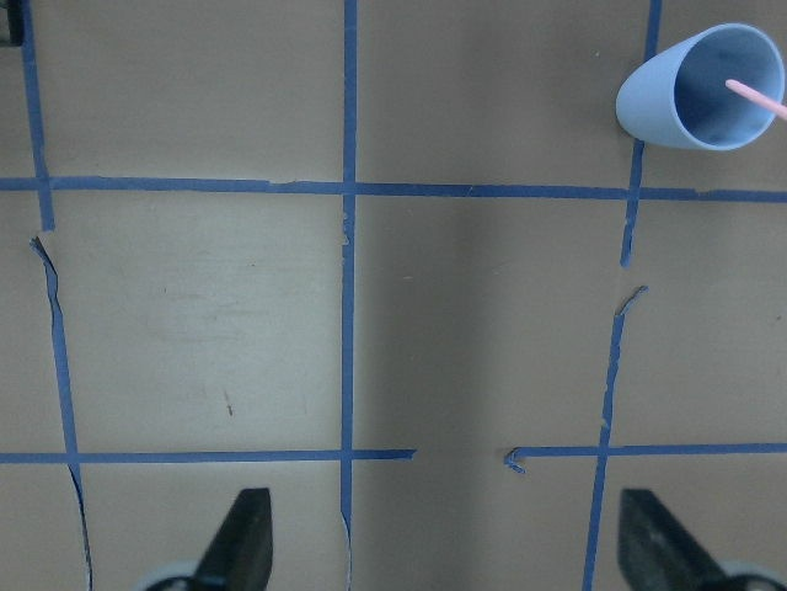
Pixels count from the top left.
### Along the gripper's pointing direction, would the thin pink chopstick lie beyond a 470 millimetres advance? Yes or no?
no

### How far laterally do the gripper fingers have to travel to be aligned with the cup? [mm] Roughly is fine.
right: 221

### fingertips to the cup, forward component along the gripper's pointing direction only? [mm] Roughly is fine.
316

### Horizontal and vertical move so the jaws point at the thin pink chopstick? [mm] Roughly is fine.
right: 203 and up: 170

